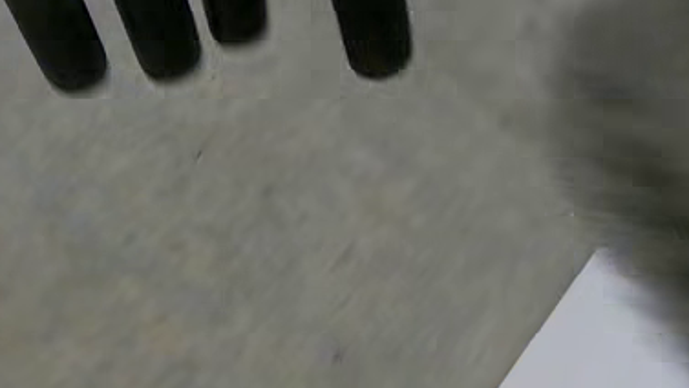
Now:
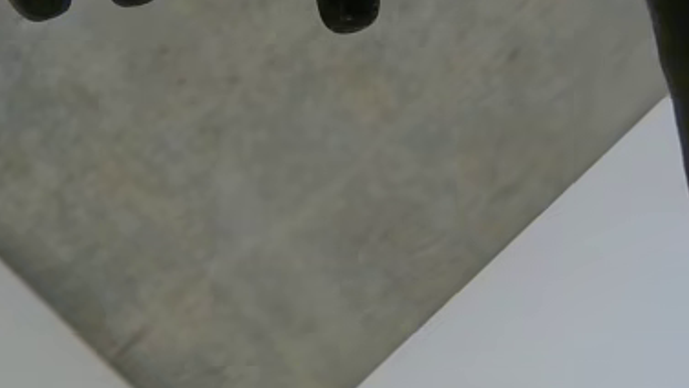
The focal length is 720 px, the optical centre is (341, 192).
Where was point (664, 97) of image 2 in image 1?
[499, 384]
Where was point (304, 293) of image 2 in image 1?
out of view
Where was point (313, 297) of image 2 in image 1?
out of view
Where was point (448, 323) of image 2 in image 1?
out of view
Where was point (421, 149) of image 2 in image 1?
out of view
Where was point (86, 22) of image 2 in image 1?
out of view
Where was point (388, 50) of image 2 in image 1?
[200, 370]
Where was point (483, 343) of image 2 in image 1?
out of view
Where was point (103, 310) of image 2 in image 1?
out of view
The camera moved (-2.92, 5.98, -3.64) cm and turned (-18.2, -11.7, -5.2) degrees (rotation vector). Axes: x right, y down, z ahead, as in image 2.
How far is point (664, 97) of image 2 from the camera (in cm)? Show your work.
Match in image 1: (499, 384)
Lens distortion: small
Without the rotation = (499, 384) rotated by (18.2, 11.7, 5.2) degrees = (646, 176)
Shift in y = 176 - 97 = 79 px
Pixels from centre = 176 - 192 = -16 px
Depth = (focal length × move down - pixels from centre × move ahead) / shift = (720 × 5.98 - (-16) × (-3.64)) / 79 = (4305.6 - 58.24) / 79 = 4247.36 / 79 = 53.8 cm
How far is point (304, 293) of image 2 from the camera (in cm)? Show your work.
Match in image 1: out of view, so can't triangulate
Depth by eye ≈ 51.5 cm
